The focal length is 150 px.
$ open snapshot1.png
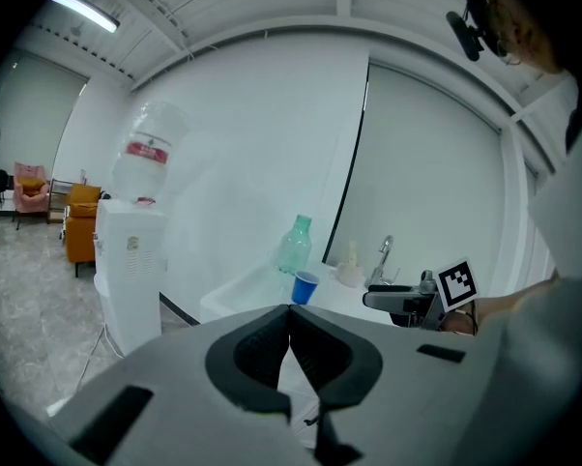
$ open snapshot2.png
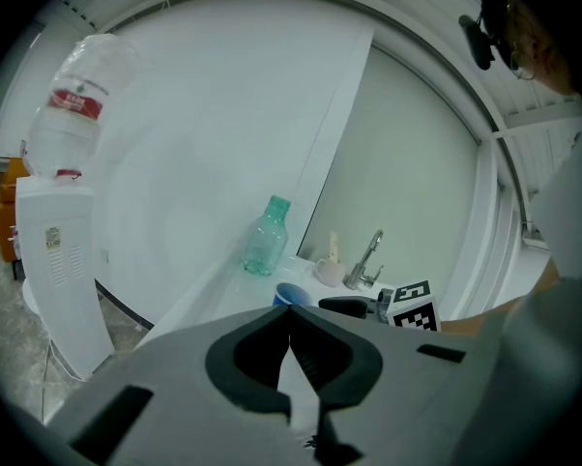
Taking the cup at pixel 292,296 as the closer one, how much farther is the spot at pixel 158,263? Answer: 27.9 cm.
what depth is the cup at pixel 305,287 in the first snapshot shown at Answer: 36.2 cm.
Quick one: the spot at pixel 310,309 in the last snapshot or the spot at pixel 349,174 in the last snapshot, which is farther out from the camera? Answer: The spot at pixel 349,174 in the last snapshot.
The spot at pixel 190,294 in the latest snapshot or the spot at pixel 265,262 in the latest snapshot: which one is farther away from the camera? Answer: The spot at pixel 265,262 in the latest snapshot.
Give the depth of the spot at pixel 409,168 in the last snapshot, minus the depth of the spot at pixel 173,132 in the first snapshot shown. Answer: 25.5 cm.
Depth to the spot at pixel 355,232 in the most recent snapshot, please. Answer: 75.6 cm.
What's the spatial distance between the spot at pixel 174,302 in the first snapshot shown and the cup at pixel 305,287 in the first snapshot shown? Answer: 119.4 cm.
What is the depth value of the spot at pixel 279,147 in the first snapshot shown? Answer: 73.4 cm.
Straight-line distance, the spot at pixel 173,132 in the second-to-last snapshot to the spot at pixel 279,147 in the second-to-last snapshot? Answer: 54.1 cm.
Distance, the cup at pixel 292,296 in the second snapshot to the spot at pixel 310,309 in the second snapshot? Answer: 18.6 cm.
